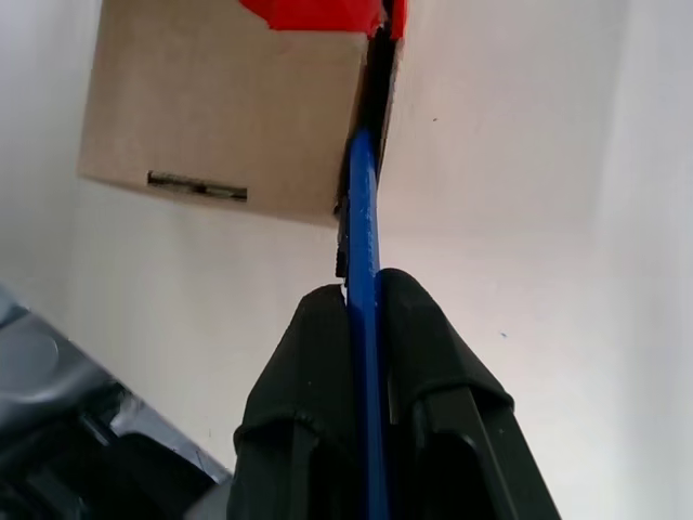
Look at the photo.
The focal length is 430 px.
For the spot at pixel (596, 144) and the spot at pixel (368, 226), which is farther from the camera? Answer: The spot at pixel (596, 144)
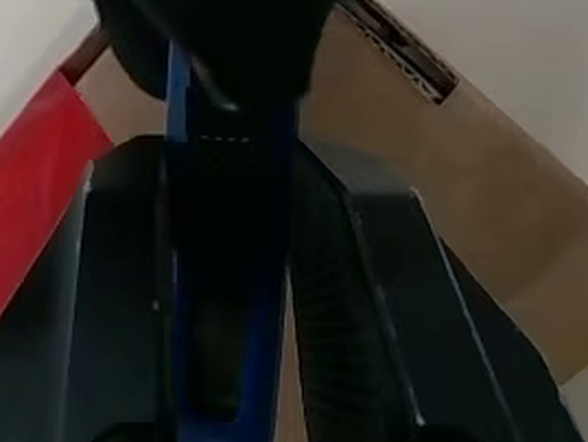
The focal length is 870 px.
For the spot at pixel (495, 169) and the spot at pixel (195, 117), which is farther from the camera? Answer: The spot at pixel (495, 169)
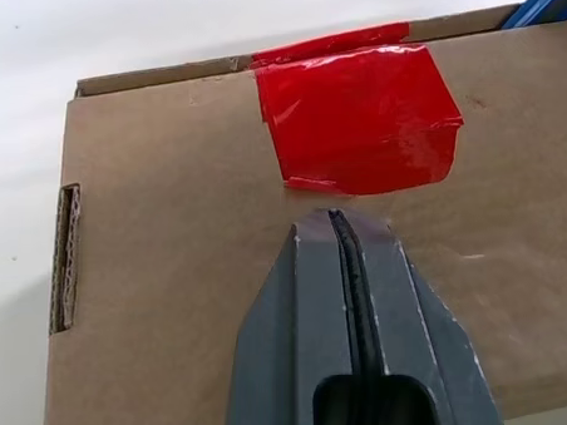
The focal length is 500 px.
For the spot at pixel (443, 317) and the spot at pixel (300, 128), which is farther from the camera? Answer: The spot at pixel (300, 128)
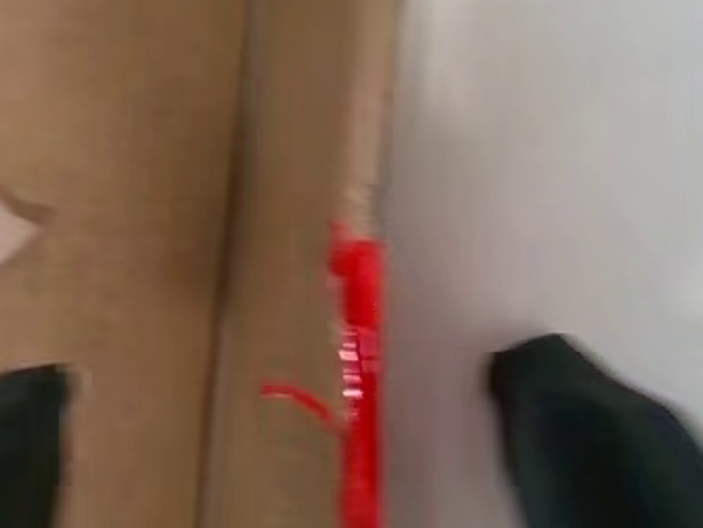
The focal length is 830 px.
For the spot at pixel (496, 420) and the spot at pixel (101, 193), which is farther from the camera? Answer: The spot at pixel (101, 193)
